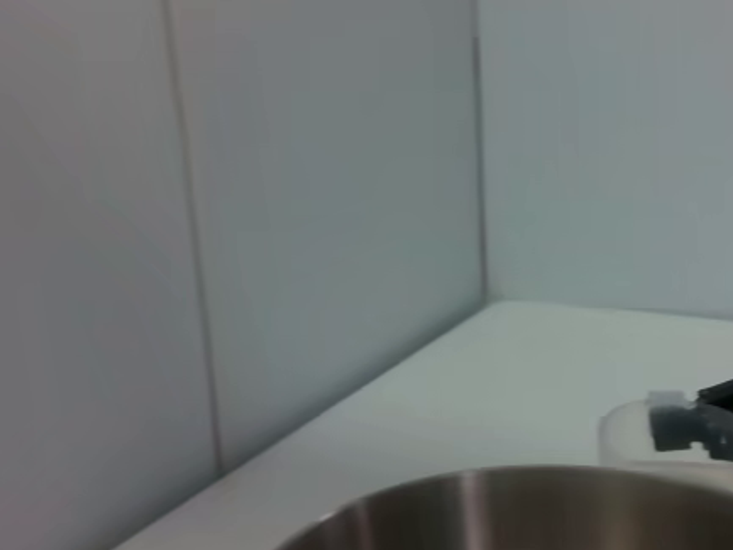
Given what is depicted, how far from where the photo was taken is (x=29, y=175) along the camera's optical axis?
0.501 meters

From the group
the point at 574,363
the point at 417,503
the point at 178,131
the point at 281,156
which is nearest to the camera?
the point at 417,503

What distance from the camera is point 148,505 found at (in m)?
0.591

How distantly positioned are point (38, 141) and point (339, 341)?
306 millimetres

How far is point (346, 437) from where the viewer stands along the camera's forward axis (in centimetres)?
67.7

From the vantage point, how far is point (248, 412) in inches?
26.14

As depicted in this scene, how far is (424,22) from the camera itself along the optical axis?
2.707 feet

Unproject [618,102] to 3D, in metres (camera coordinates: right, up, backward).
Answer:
(0.211, 0.145, -0.864)

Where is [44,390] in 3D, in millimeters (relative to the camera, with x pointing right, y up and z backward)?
(-160, -58, -520)

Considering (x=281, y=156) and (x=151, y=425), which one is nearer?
(x=151, y=425)

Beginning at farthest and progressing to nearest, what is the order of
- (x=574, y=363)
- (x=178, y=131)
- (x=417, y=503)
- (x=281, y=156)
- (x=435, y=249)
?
(x=435, y=249)
(x=574, y=363)
(x=281, y=156)
(x=178, y=131)
(x=417, y=503)

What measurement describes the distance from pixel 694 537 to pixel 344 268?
40.8cm

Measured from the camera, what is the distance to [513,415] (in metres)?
0.694

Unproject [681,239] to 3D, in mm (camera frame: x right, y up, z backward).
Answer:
(266, 30, -871)

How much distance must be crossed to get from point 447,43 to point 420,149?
0.324ft

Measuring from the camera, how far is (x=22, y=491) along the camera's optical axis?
0.514 metres

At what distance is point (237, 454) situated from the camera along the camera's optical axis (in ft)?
2.155

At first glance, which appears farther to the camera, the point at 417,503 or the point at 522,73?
the point at 522,73

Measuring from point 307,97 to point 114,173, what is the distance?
0.184 meters

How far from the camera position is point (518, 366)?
78.8cm

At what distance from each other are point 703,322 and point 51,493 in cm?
55.7

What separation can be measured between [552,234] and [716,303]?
0.501ft

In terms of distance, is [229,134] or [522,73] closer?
[229,134]
